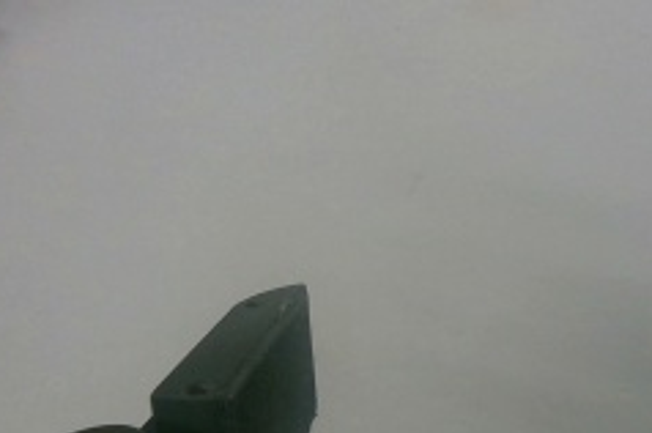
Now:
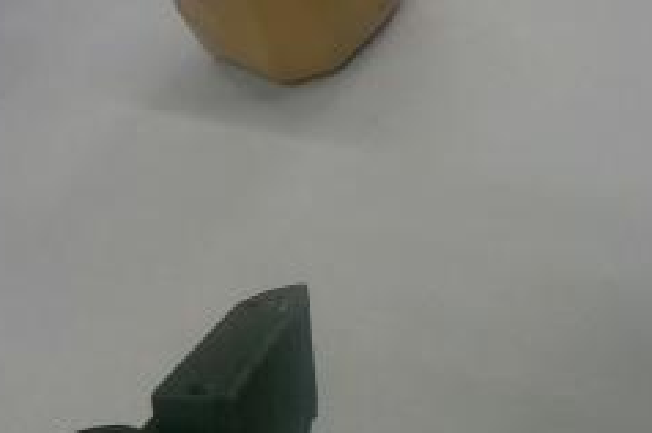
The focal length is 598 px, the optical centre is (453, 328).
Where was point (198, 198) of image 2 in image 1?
[235, 261]
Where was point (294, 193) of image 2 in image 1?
[335, 256]
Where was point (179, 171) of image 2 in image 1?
[214, 230]
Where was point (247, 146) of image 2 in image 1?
[285, 203]
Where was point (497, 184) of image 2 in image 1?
[548, 249]
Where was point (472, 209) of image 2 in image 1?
[523, 277]
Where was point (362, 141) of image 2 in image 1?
[405, 199]
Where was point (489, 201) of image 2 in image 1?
[540, 268]
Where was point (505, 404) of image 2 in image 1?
out of view
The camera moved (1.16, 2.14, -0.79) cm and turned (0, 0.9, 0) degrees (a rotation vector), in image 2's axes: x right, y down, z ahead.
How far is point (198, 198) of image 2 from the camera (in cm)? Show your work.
Match in image 1: (235, 261)
Lens distortion: small
Corrected for the turn = (235, 261) rotated by (0, -0.9, 0) degrees = (224, 261)
Shift in y = 261 - 198 = 63 px
Pixels from centre = 261 - 328 = -67 px
Depth = (focal length · move down - pixels from centre · move ahead) / shift = (598 · 2.14 - (-67) · (-0.79)) / 63 = (1279.72 - 52.93) / 63 = 1226.79 / 63 = 19.5 cm
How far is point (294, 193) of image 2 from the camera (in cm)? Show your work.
Match in image 1: (335, 256)
Lens distortion: small
Corrected for the turn = (335, 256) rotated by (0, -0.9, 0) degrees = (325, 256)
Shift in y = 256 - 193 = 63 px
Pixels from centre = 256 - 328 = -72 px
Depth = (focal length · move down - pixels from centre · move ahead) / shift = (598 · 2.14 - (-72) · (-0.79)) / 63 = (1279.72 - 56.88) / 63 = 1222.84 / 63 = 19.4 cm
